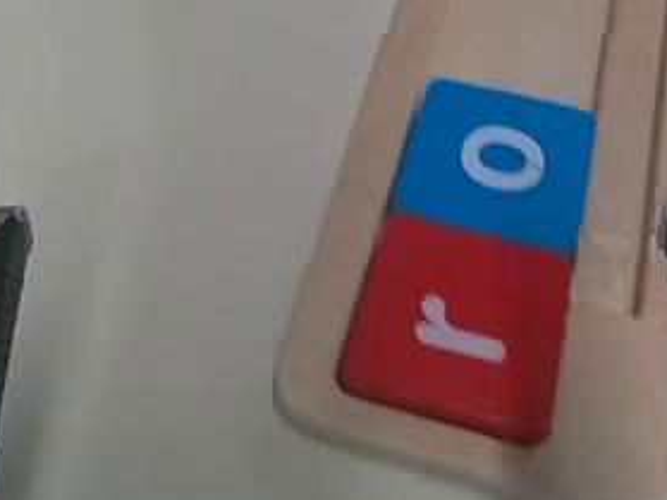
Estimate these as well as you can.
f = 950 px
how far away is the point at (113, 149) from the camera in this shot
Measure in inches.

I'd estimate 6.7in.

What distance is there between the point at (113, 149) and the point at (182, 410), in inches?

That's roughly 2.0in.

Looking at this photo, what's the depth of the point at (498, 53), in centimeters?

It's roughly 17.4cm from the lens.

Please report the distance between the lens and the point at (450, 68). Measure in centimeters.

Roughly 17.2cm from the viewpoint.

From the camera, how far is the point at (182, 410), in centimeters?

It's about 14.4cm away.

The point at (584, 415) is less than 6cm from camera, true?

No.

